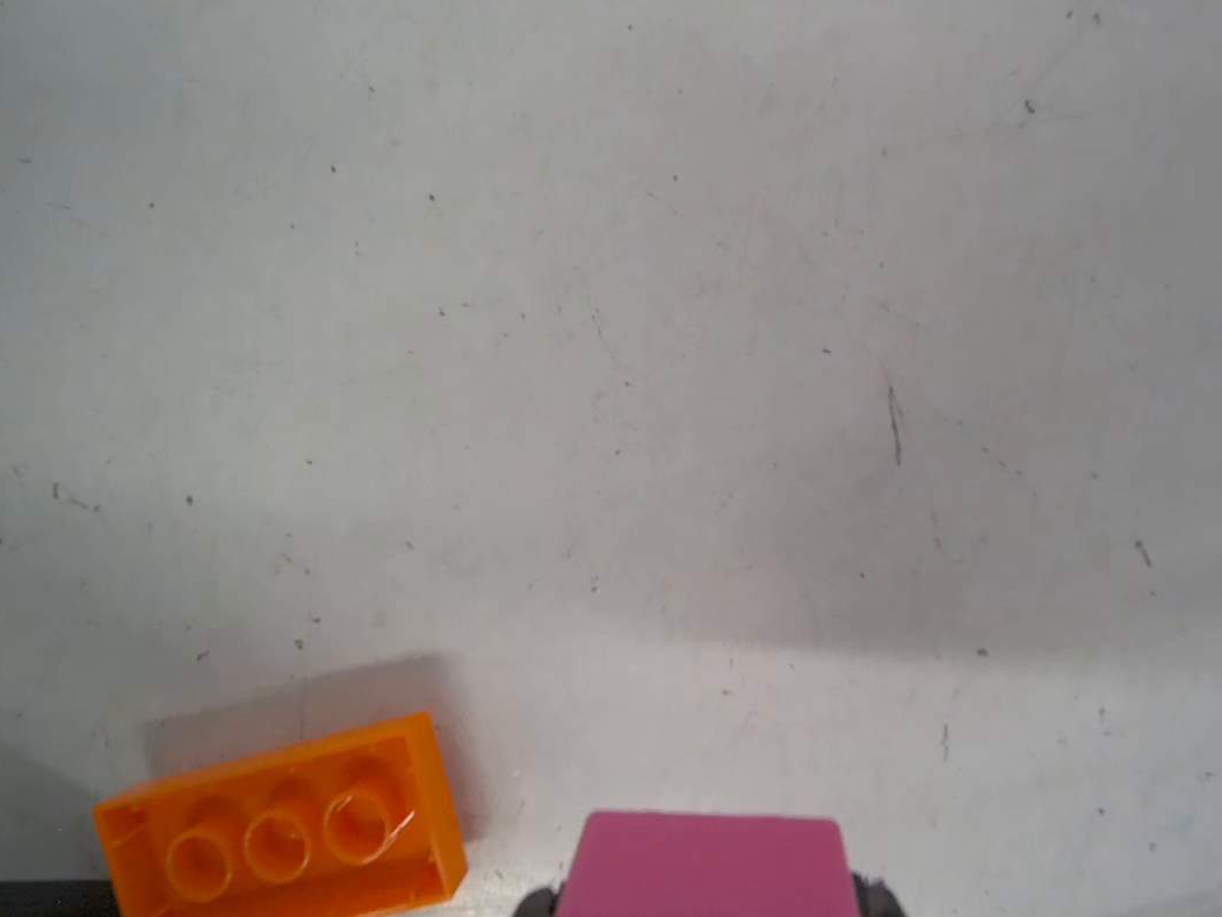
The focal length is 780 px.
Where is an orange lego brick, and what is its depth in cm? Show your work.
Location: (287, 844)
Endpoints: (115, 886), (453, 802)
Apparent span = √((453 − 115)² + (886 − 802)²) = 348 px
Real span ≈ 6.4 cm
Depth = focal length × real span / apparent span = 780 × 6.4 / 348 = 14.3 cm
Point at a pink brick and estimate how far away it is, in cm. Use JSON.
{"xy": [705, 916], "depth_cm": 8.3}
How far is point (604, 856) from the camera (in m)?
0.091
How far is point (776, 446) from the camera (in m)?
0.151
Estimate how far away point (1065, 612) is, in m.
0.151
